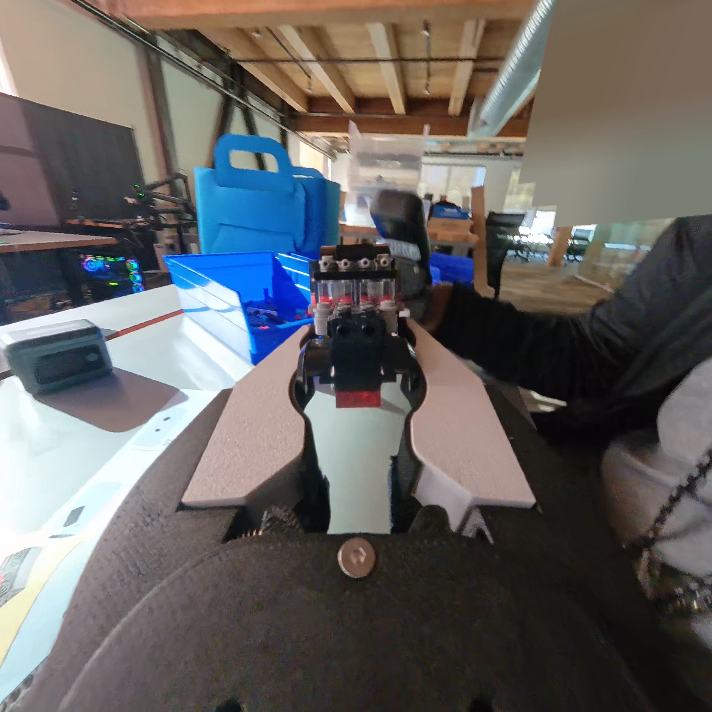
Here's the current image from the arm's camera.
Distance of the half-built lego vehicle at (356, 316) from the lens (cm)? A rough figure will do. 10 centimetres.
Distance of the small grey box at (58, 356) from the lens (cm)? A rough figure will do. 31 centimetres.
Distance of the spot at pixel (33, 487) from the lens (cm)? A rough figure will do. 22 centimetres.
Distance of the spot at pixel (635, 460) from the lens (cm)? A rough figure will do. 26 centimetres.
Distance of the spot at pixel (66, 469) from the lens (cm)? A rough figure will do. 23 centimetres.
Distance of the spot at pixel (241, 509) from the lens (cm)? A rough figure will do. 6 centimetres.
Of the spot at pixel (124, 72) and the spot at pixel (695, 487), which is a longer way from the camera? The spot at pixel (124, 72).
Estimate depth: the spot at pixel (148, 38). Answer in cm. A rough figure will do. 380 centimetres.
